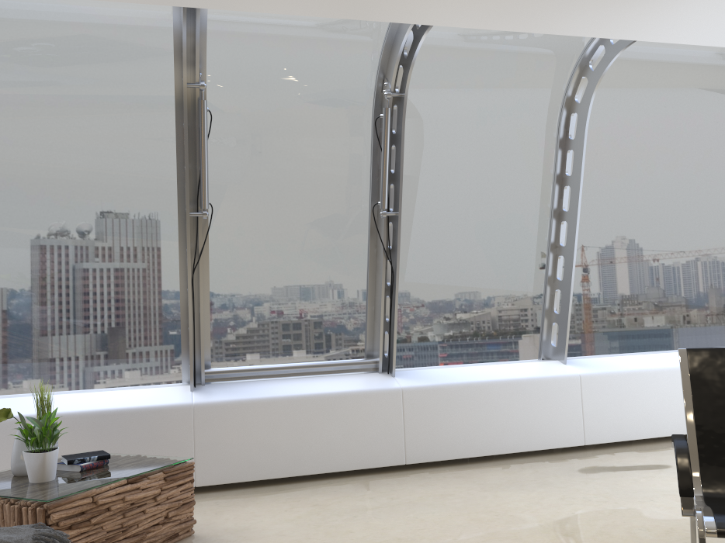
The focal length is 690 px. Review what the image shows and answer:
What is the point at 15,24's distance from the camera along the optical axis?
4.37 metres

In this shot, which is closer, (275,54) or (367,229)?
(275,54)

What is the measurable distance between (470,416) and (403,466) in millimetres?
656

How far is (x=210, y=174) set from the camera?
5.07m

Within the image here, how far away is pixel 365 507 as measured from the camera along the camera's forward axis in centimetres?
424

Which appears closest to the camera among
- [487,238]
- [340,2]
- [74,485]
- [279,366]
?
[74,485]

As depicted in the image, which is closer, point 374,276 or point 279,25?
point 279,25

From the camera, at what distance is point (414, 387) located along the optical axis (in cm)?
527

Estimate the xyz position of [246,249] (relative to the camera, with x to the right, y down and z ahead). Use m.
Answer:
(-0.88, -0.17, 5.25)

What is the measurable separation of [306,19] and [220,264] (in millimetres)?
1882

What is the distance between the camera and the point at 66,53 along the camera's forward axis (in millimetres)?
4572

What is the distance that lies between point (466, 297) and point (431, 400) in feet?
3.28

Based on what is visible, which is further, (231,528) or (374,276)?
(374,276)

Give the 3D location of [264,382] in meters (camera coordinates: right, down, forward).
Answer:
(-0.75, 0.84, 5.25)

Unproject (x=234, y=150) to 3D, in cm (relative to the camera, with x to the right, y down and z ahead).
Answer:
(-95, -89, 508)

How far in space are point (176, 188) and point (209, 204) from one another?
0.34m

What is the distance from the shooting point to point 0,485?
3.40 metres

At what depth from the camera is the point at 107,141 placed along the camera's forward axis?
485 centimetres

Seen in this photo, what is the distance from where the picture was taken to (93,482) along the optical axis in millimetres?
3362

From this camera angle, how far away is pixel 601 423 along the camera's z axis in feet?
18.5

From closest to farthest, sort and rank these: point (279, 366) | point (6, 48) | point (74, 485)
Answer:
point (74, 485) → point (6, 48) → point (279, 366)

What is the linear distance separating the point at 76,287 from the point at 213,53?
76.2 inches

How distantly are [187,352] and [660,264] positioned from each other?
4.24 meters
